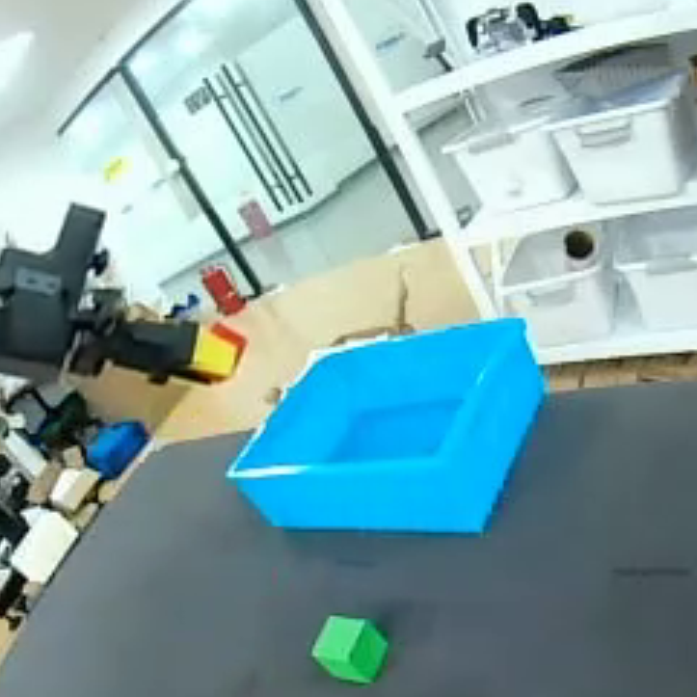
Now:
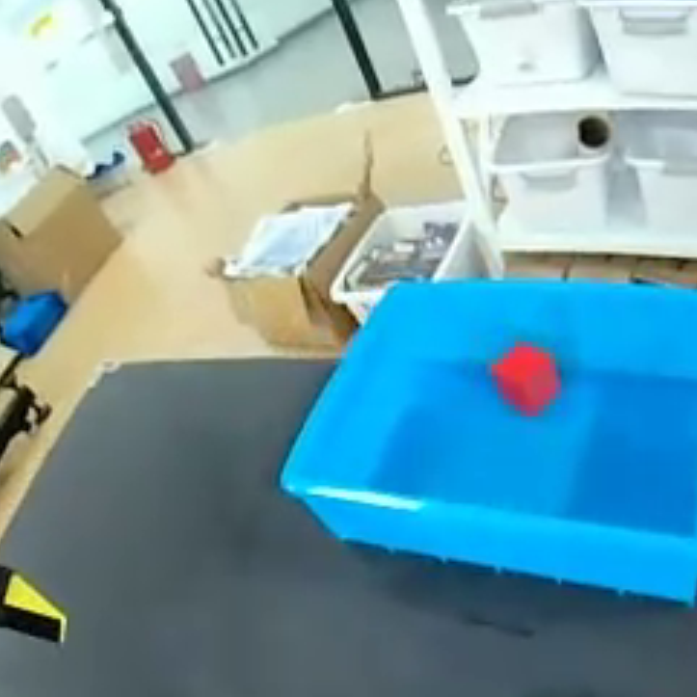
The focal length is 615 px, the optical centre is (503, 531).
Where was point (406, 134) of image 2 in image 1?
[449, 270]
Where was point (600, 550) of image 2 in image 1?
[400, 487]
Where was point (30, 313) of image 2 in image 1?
[113, 440]
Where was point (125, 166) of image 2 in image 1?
[200, 307]
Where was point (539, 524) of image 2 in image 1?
[354, 468]
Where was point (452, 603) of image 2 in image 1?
[335, 554]
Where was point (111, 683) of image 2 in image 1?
[122, 638]
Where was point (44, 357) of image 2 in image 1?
[129, 478]
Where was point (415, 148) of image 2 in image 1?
[457, 283]
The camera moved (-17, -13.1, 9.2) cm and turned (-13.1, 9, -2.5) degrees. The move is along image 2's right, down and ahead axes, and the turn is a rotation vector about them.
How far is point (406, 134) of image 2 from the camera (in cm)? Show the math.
Match in image 1: (449, 270)
Lens distortion: too large to triangulate
Depth ≈ 227.0 cm
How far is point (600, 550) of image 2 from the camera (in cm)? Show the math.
Match in image 1: (400, 487)
Lens distortion: small
Without the rotation = (400, 487) rotated by (13.1, -9, 2.5) degrees = (295, 328)
Parallax in x = 295 - 600 = -305 px
Pixels from centre = 295 - 503 = -208 px
Depth = (focal length · move right - pixels from centre · move ahead) / parallax = (615 · (-17) - (-208) · 9.2) / (-305) = (-10455 - (-1913.6)) / (-305) = -8541.4 / (-305) = 28.0 cm
